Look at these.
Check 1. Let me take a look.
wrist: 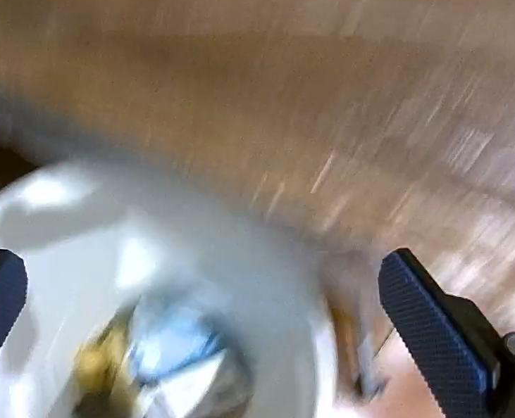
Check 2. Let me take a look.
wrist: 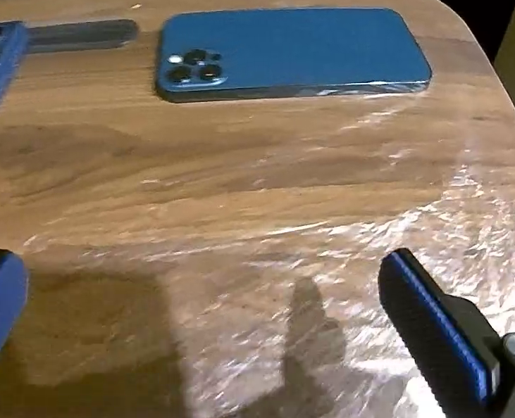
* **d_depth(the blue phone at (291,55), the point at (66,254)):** 5 centimeters
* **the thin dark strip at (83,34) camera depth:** 23 centimeters
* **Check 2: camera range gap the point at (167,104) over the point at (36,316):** 6 centimeters
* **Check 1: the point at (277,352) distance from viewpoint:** 34 centimeters
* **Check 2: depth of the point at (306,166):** 18 centimeters
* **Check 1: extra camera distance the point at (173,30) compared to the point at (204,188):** 2 centimeters
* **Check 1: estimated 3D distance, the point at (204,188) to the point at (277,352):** 23 centimeters
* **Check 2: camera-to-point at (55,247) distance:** 16 centimeters
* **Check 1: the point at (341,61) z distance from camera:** 16 centimeters
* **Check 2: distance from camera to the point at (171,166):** 18 centimeters
